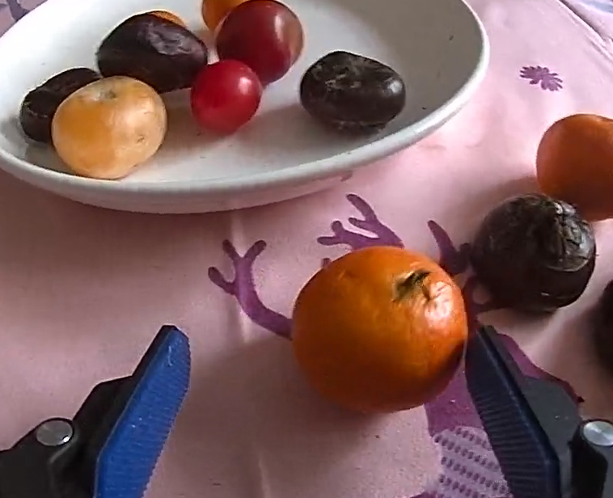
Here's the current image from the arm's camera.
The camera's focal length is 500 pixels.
Q1. Which of the two, pixel (48,110) or pixel (69,317), is further from the camera?
A: pixel (48,110) B: pixel (69,317)
A1. A

Q2. Which of the pink printed tablecloth @ (10,293) or pixel (344,38) is the shorter distance from the camera?
A: pixel (344,38) B: the pink printed tablecloth @ (10,293)
A2. B

Q3. Please report the distance between the lens and pixel (300,314).
A: 12 centimetres B: 7 centimetres
A3. A

Q4. Checking: how far is pixel (148,297) from my camera right now?
A: 9 centimetres B: 54 centimetres C: 29 centimetres D: 16 centimetres
A4. D

Q5. Can you measure pixel (281,308) to the pink printed tablecloth @ (10,293)?
A: 21 centimetres B: 10 centimetres
A5. B

Q6. Is pixel (136,257) more distant from the camera than 39 centimetres?
A: No B: Yes
A6. A

Q7. Find the depth of pixel (281,308).
A: 16 centimetres B: 23 centimetres
A7. A

Q8. Judging from the image, how far is pixel (136,257) from pixel (344,38)?
A: 31 centimetres B: 17 centimetres C: 5 centimetres D: 10 centimetres
A8. B

